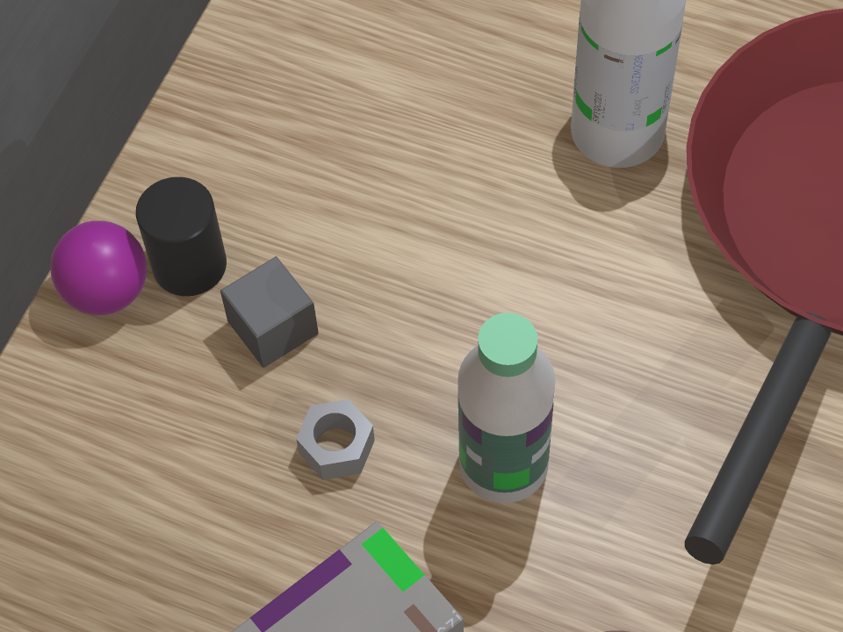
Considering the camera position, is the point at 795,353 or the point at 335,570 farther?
the point at 795,353

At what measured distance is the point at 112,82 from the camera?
4.370 feet

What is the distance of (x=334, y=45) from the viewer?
46.81 inches

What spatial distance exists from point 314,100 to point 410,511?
0.295m

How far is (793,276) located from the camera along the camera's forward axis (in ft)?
3.573

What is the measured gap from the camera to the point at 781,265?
1093mm

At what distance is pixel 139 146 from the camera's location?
1153 mm

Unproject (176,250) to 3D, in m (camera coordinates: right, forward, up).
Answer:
(-0.143, 1.050, 0.038)

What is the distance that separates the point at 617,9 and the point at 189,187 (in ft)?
0.883

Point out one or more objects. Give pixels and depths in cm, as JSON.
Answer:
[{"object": "cube", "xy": [270, 312], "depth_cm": 104.6}, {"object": "cylinder", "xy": [182, 235], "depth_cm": 104.4}]

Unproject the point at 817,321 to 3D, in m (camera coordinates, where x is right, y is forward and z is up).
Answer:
(0.225, 1.027, -0.003)

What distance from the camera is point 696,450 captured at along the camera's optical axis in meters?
1.039

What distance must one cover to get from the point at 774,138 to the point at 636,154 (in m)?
0.091

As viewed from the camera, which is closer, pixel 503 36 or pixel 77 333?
pixel 77 333

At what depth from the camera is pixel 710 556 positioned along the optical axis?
940 mm

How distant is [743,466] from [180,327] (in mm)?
349

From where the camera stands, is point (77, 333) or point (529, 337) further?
point (77, 333)

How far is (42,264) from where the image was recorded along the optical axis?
1.321 meters
